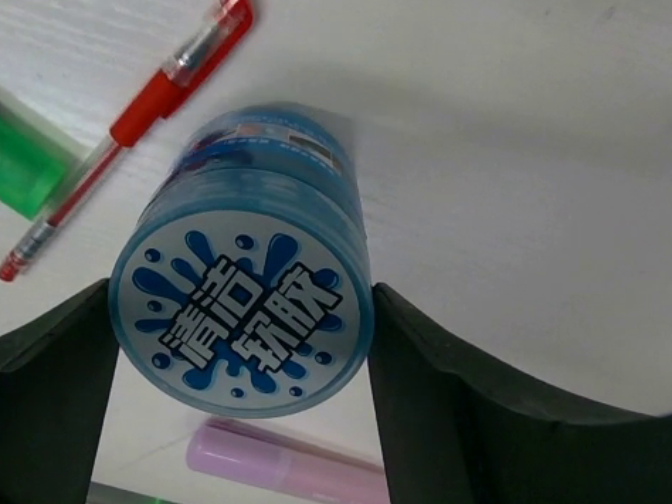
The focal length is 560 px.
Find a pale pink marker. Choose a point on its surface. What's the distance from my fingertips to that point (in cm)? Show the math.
Where the fingertips would meet: at (241, 293), depth ~ 14.9 cm
Pale pink marker: at (240, 456), depth ~ 25.6 cm
Ahead = object depth - fingertip depth = 25.6 - 14.9 = 10.7 cm
Right of the fingertips ~ -0.5 cm
Down from the fingertips ~ 8.9 cm
Straight-line distance = sqrt(ahead**2 + right**2 + down**2) = sqrt(10.7**2 + (-0.5)**2 + 8.9**2) = 13.9 cm
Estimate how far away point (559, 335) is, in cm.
22.5
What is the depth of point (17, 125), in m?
0.199
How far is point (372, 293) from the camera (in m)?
0.135
